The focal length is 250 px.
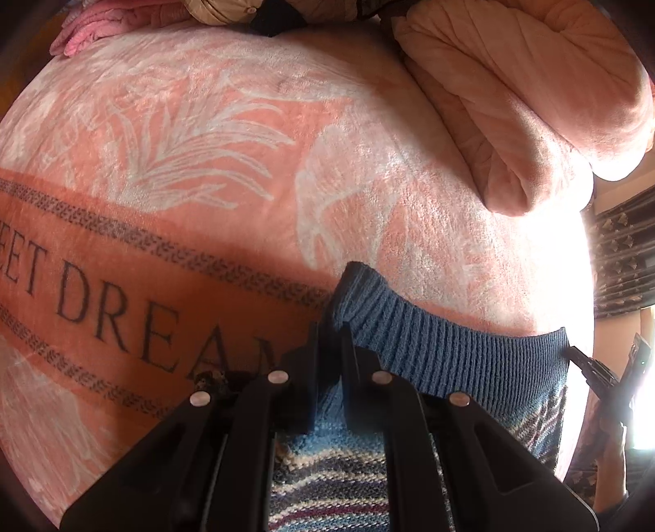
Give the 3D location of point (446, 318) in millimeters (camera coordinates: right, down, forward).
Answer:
(106, 45, 207)

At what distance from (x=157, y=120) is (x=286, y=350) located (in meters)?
0.216

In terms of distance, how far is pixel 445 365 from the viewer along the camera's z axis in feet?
0.466

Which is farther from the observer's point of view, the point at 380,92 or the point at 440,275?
the point at 380,92

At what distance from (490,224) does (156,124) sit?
37.9 centimetres

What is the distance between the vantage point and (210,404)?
0.060 metres

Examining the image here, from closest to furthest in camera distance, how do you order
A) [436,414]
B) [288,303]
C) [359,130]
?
[436,414] < [288,303] < [359,130]

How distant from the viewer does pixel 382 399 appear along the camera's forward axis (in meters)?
0.069

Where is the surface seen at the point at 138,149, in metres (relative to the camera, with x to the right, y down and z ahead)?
(-0.151, -0.094, 0.139)

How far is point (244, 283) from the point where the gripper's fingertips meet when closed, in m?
0.065

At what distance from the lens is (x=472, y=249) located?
0.793 feet

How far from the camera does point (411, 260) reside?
205mm

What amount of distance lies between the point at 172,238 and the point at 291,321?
9.7 centimetres

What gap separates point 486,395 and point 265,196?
0.786 ft

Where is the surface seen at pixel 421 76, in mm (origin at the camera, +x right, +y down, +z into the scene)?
(141, -294, 280)

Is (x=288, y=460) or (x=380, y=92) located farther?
(x=380, y=92)

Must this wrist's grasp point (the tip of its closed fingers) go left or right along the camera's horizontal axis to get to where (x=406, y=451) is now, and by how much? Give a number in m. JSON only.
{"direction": "right", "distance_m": 0.018}

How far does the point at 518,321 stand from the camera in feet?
0.856

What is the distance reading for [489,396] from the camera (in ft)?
0.535

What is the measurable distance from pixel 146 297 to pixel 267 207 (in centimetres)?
10.4

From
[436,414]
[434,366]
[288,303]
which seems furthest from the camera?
[288,303]

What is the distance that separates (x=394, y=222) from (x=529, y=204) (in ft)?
0.615

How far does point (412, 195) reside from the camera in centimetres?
22.5

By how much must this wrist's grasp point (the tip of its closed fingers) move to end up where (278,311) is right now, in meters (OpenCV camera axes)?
(-0.033, -0.007, 0.029)

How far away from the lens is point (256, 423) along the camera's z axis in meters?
0.055

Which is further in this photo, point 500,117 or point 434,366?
point 500,117

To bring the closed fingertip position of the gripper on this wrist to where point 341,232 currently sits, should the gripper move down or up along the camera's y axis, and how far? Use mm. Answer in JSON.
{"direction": "up", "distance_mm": 62}
